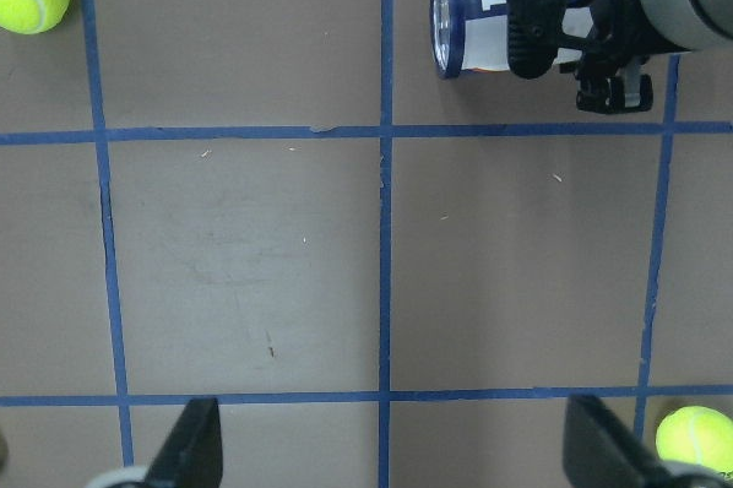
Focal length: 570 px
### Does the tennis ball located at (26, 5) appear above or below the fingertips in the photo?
above

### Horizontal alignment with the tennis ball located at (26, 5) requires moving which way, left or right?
left

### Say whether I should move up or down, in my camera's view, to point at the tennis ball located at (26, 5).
up

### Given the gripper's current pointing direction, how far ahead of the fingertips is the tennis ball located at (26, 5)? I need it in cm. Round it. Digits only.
29

